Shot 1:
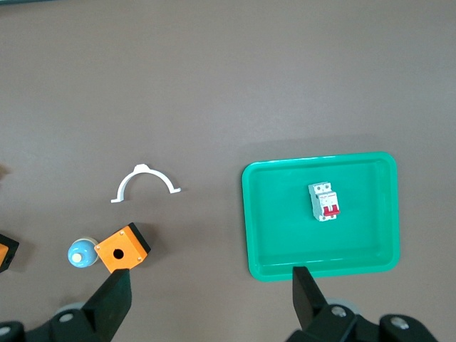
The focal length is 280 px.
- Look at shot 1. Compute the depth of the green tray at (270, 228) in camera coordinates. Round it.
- 0.62 m
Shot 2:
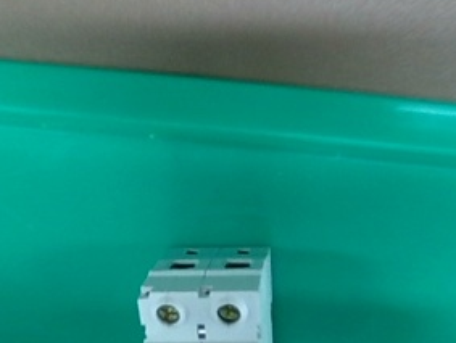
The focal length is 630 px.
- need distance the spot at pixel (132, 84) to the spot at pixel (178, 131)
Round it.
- 0.03 m
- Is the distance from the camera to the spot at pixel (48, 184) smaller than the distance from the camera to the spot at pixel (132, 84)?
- No
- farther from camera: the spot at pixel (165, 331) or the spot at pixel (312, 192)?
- The spot at pixel (312, 192)
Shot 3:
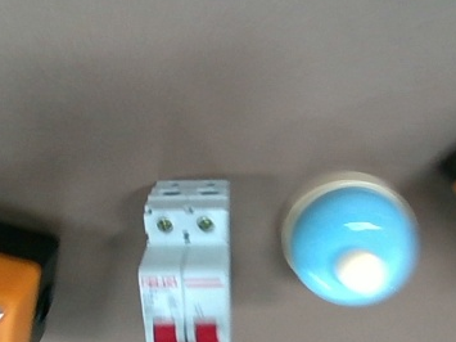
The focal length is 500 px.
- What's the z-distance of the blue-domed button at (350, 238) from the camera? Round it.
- 0.22 m
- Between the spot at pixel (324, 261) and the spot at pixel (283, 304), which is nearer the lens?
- The spot at pixel (324, 261)
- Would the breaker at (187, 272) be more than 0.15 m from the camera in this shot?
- Yes
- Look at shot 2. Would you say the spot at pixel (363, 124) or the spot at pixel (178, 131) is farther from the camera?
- The spot at pixel (178, 131)
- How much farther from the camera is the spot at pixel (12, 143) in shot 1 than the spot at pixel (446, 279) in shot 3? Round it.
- 0.33 m
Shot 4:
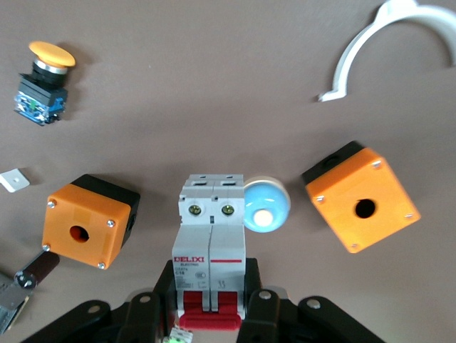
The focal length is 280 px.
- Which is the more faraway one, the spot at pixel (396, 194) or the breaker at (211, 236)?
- The spot at pixel (396, 194)
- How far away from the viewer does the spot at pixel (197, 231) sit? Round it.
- 0.15 m
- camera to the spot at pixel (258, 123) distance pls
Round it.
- 0.30 m
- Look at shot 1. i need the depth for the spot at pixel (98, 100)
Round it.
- 0.60 m
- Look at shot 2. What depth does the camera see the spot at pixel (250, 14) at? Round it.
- 0.20 m
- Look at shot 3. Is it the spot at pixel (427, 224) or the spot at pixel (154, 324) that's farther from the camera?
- The spot at pixel (427, 224)
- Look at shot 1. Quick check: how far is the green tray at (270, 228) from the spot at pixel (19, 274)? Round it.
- 0.58 m
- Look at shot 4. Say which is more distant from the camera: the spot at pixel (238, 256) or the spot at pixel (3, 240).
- The spot at pixel (3, 240)
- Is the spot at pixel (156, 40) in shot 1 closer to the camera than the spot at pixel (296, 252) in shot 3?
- No
